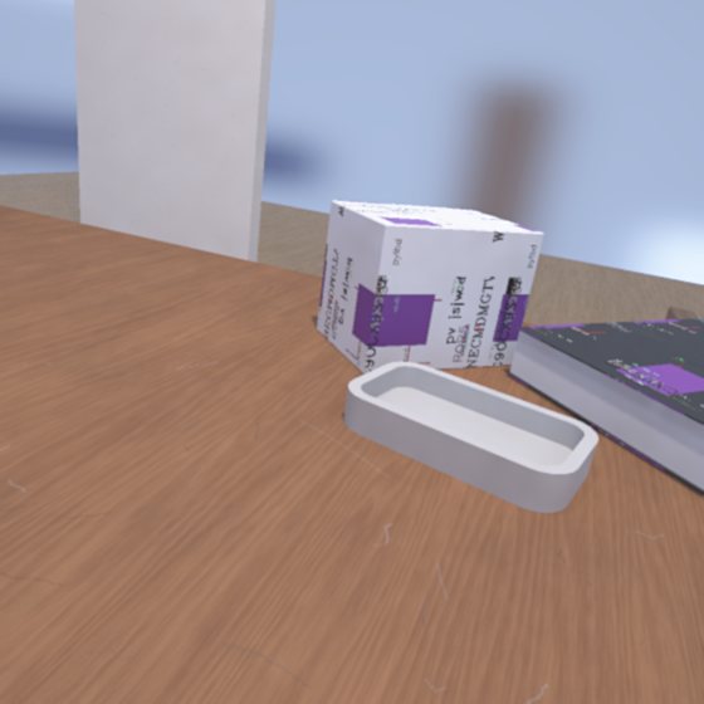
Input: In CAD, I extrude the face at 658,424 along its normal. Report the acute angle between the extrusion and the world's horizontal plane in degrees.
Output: 0°
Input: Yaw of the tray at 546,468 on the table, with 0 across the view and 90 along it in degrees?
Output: 35°
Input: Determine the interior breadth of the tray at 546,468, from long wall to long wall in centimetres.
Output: 4.7 centimetres
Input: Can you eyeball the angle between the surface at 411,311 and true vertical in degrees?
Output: 0°
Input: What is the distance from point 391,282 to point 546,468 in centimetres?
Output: 13.1 centimetres
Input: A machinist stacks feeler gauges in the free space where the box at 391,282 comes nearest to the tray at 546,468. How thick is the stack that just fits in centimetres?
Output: 2.3 centimetres
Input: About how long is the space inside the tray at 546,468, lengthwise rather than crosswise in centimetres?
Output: 9.3 centimetres
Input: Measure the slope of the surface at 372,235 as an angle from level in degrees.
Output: 90°
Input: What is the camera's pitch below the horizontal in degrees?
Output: 21°
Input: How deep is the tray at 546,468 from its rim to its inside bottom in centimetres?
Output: 1.2 centimetres
